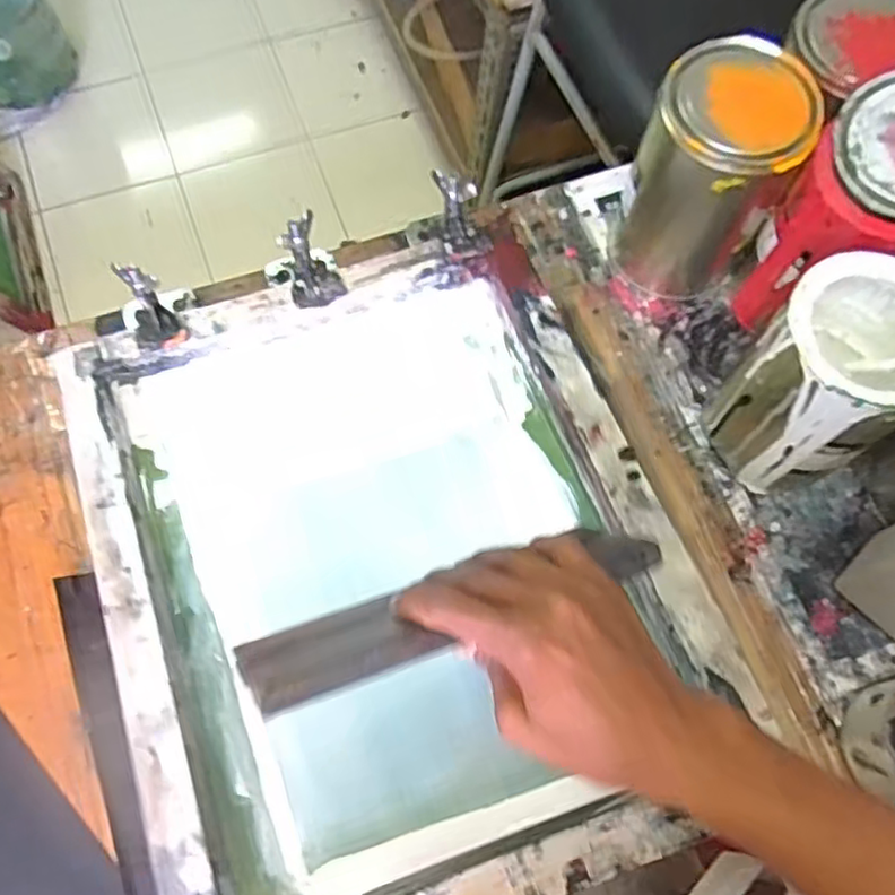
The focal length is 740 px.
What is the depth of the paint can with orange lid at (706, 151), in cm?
56.9
